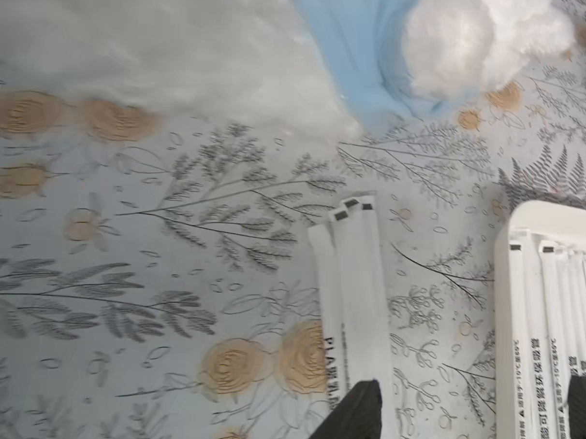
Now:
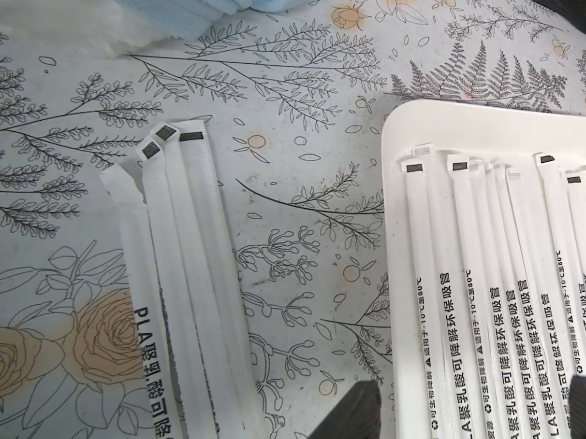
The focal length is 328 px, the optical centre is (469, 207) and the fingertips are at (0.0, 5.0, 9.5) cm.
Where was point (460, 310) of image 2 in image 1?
[546, 372]
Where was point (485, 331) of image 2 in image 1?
[565, 393]
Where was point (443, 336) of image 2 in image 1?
[533, 392]
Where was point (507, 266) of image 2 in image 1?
[582, 339]
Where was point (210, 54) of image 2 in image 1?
[378, 143]
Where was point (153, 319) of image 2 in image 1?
[336, 347]
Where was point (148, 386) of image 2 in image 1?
[330, 400]
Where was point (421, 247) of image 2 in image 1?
[518, 314]
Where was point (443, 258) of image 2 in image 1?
[534, 325]
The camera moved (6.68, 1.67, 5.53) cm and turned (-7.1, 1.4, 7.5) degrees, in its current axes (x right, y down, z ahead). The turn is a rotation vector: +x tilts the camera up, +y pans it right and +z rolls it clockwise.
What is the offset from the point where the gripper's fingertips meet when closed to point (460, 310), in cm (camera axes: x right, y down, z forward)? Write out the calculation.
Same point in image 1: (546, 372)
Lens distortion: small
Without the rotation = (546, 372) rotated by (7.1, -1.4, -7.5) degrees = (551, 313)
Parallax in x = 551 - 460 = 91 px
Pixels from centre = 551 - 469 = 82 px
Depth = (focal length × move right - pixels from centre × move ahead) / parallax = (328 × 6.68 - 82 × 5.53) / 91 = (2191.04 - 453.46) / 91 = 1737.58 / 91 = 19.1 cm
Right of the camera ≈ -0.5 cm
Down from the camera ≈ 5.7 cm
Offset = (right, down, depth) - fingertips = (-0.5, 5.7, 19.1) - (0.0, 5.0, 9.5) = (-0.5, 0.7, 9.6) cm
Is that point where the fingertips would close? no
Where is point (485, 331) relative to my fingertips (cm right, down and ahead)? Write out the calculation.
Same point in image 1: (565, 393)
Lens distortion: small
Without the rotation = (565, 393) rotated by (7.1, -1.4, -7.5) degrees = (571, 329)
Parallax in x = 571 - 485 = 86 px
Pixels from centre = 571 - 469 = 102 px
Depth = (focal length × move right - pixels from centre × move ahead) / parallax = (328 × 6.68 - 102 × 5.53) / 86 = (2191.04 - 564.06) / 86 = 1626.98 / 86 = 18.9 cm
Right of the camera ≈ 0.9 cm
Down from the camera ≈ 6.8 cm
Offset = (right, down, depth) - fingertips = (0.9, 6.8, 18.9) - (0.0, 5.0, 9.5) = (0.9, 1.8, 9.4) cm
Is that point where the fingertips would close? no
